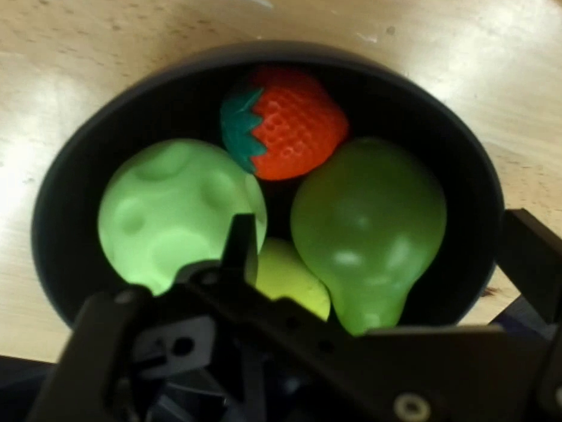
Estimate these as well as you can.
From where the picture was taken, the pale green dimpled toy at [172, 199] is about 15.4 centimetres away.
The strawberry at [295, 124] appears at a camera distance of 15.1 centimetres.
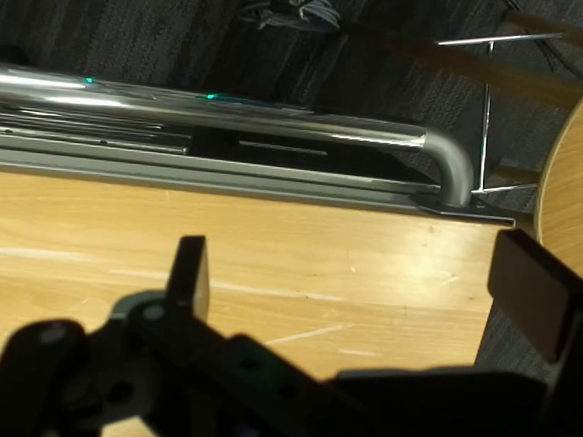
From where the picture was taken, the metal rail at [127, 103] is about 36.0 centimetres away.
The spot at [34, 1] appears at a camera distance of 112.3 centimetres.
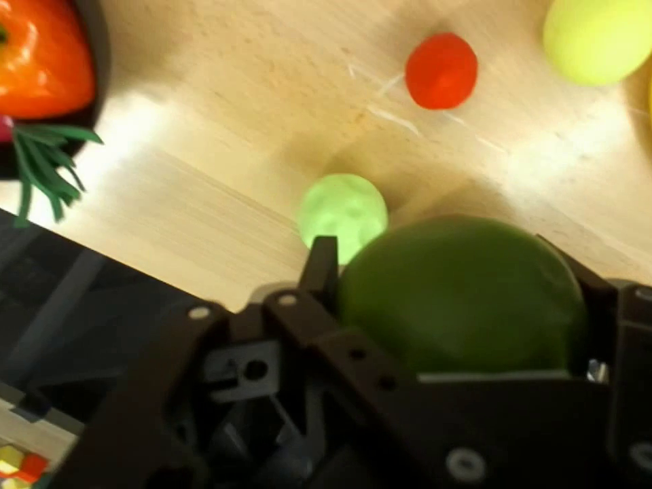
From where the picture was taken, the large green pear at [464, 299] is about 11.4 centimetres away.
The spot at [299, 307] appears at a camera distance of 11.8 centimetres.
